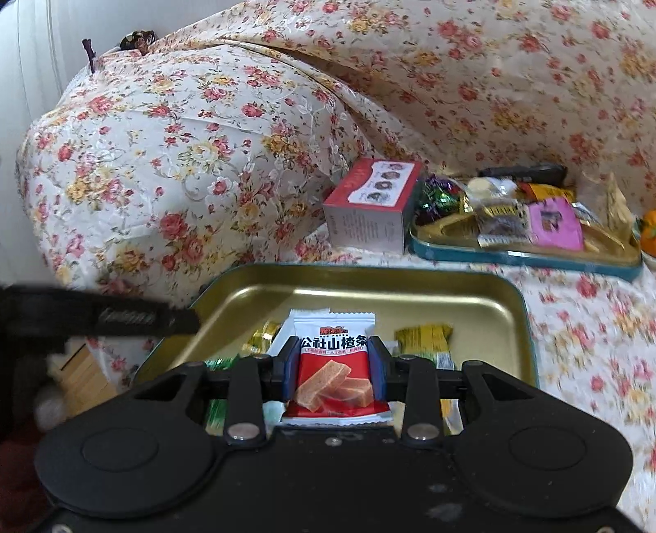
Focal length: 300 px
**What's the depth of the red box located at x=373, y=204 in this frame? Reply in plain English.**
Roughly 34.1cm.

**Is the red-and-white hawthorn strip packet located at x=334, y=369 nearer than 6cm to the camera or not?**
No

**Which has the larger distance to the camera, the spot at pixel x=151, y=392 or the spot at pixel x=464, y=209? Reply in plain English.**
The spot at pixel x=464, y=209, it's more distant.

